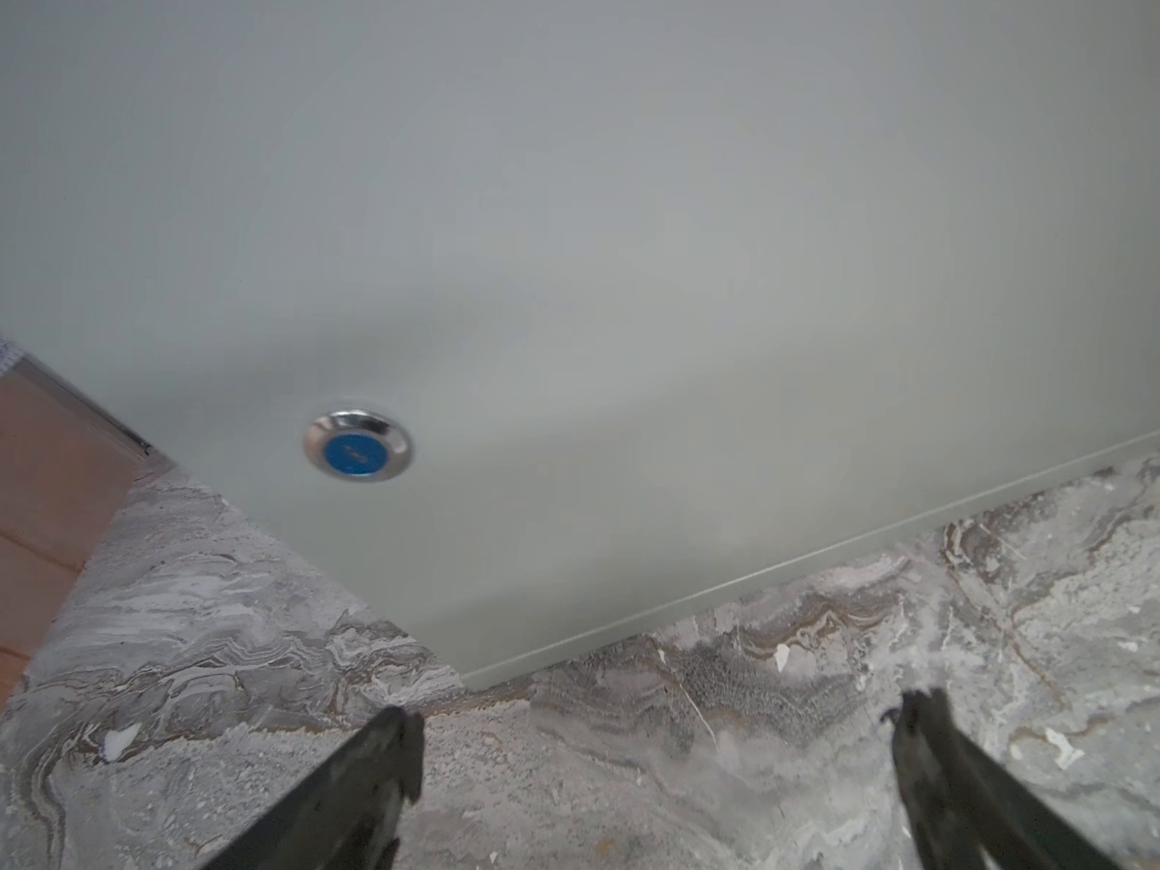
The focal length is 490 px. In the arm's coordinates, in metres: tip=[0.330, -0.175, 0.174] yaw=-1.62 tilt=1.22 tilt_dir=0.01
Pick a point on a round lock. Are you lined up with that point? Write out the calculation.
Round lock: pixel (357, 444)
Going straight down, the gripper lands at: (708, 844)
Offset right in the picture ≈ -0.079 m
Offset up in the picture ≈ 0.069 m
Picture right, in the arm's axes = (cos(yaw), sin(yaw)) = (cos(-1.62), sin(-1.62)) = (-0.049, -0.999)
Picture up, in the arm's axes = (-sin(yaw), cos(yaw)) = (0.999, -0.049)
Move = offset right × picture right + offset up × picture up = -0.079 × (-0.049, -0.999) + 0.069 × (0.999, -0.049) = (0.073, 0.076) m
New position = tip + move = (0.330, -0.175) + (0.073, 0.076) = (0.403, -0.099) m
Distance to move = √(0.073² + 0.076²) = 0.105 m
Lined up (within 0.02 m)? 0.105 ≥ 0.02, so no
